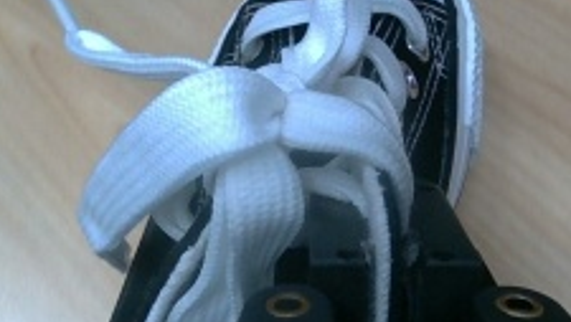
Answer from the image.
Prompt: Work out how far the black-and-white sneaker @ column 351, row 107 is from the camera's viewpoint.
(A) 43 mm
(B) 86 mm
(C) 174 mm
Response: (B)

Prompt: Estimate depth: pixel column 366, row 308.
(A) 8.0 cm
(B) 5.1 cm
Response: (A)

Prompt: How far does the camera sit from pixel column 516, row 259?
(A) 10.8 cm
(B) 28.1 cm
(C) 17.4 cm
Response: (C)

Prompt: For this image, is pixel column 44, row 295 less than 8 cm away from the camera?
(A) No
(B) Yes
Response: (A)

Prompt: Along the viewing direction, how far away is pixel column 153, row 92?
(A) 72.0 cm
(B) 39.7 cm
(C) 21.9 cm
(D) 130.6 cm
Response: (C)

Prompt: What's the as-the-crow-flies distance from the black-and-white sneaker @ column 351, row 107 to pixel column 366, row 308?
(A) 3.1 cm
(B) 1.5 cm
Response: (A)

